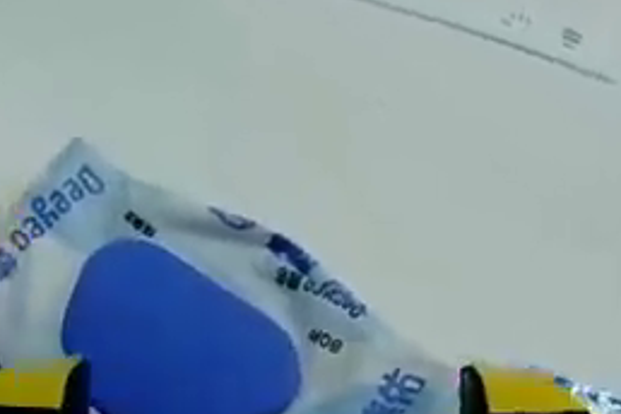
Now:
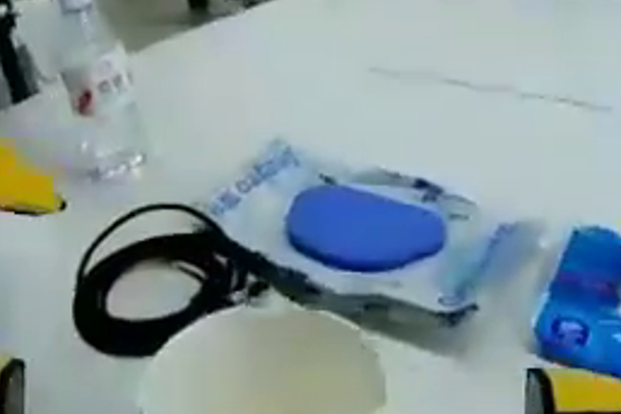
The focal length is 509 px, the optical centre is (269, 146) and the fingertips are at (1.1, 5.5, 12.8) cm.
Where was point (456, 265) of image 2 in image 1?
out of view
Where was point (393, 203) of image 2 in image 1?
[223, 292]
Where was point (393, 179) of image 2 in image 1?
[238, 230]
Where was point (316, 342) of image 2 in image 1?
out of view
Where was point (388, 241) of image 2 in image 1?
[203, 384]
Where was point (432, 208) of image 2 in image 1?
[283, 311]
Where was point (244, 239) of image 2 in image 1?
[7, 351]
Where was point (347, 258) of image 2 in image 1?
[134, 413]
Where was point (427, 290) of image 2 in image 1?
out of view
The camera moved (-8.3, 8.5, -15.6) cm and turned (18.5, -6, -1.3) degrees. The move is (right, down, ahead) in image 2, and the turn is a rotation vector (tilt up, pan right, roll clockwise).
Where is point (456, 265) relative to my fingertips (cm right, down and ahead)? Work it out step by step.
In image 1: out of view, so can't triangulate
Depth by eye ≈ 26.6 cm
Right of the camera ≈ 10.5 cm
Down from the camera ≈ 6.7 cm
From the fingertips = (right, down, depth) - fingertips = (10.5, 6.7, 26.6) - (1.1, 5.5, 12.8) = (9.4, 1.2, 13.8) cm
Between the fingers? no
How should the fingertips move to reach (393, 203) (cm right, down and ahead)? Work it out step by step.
In image 1: (223, 292)
Lens distortion: small
Without the rotation = (223, 292) rotated by (-18.5, 6, 1.3) degrees = (268, 494)
Parallax in y = 494 - 203 = 291 px
Pixels from centre = 494 - 146 = 348 px
Depth = (focal length · move down - pixels from centre · move ahead) / parallax = (509 · 8.5 - 348 · (-15.6)) / 291 = (4326.5 - (-5428.8)) / 291 = 9755.3 / 291 = 33.5 cm
Right of the camera ≈ 8.4 cm
Down from the camera ≈ 3.9 cm
From the fingertips = (right, down, depth) - fingertips = (8.4, 3.9, 33.5) - (1.1, 5.5, 12.8) = (7.3, -1.6, 20.7) cm
Between the fingers? no
